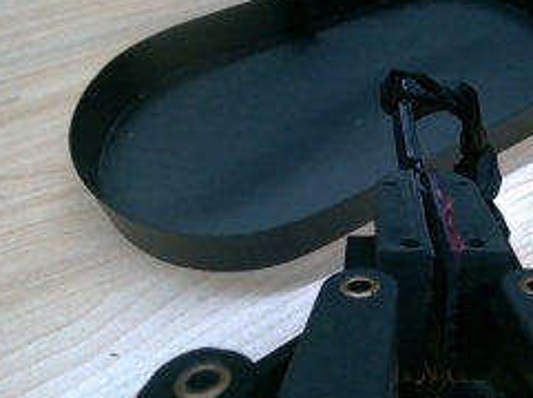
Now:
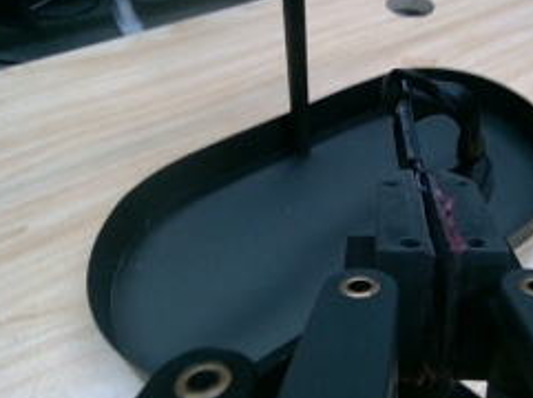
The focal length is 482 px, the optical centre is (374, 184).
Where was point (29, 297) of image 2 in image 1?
[18, 159]
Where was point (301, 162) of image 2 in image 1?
[307, 46]
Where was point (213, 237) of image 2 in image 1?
[209, 111]
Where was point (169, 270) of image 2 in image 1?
[161, 140]
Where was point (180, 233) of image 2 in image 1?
[175, 106]
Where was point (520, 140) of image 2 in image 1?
out of view
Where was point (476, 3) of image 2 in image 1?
out of view
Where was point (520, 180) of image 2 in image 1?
out of view
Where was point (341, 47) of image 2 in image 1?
out of view
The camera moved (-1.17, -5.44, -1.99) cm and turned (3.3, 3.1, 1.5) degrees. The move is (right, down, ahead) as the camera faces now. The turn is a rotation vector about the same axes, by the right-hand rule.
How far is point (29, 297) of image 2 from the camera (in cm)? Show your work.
Same point in image 1: (18, 159)
Lens distortion: small
Without the rotation = (18, 159) rotated by (-3.3, -3.1, -1.5) degrees = (-24, 196)
Shift in y = 196 - 297 = -101 px
Pixels from centre = 196 - 184 = 12 px
Depth = (focal length · move down - pixels from centre · move ahead) / shift = (482 · (-5.44) - 12 · (-1.99)) / (-101) = (-2622.08 - (-23.88)) / (-101) = -2598.2 / (-101) = 25.7 cm
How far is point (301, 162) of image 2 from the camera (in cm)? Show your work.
Same point in image 1: (307, 46)
Lens distortion: small
Without the rotation = (307, 46) rotated by (-3.3, -3.1, -1.5) degrees = (278, 77)
Shift in y = 77 - 162 = -85 px
Pixels from centre = 77 - 184 = -107 px
Depth = (focal length · move down - pixels from centre · move ahead) / shift = (482 · (-5.44) - (-107) · (-1.99)) / (-85) = (-2622.08 - 212.93) / (-85) = -2835.01 / (-85) = 33.4 cm
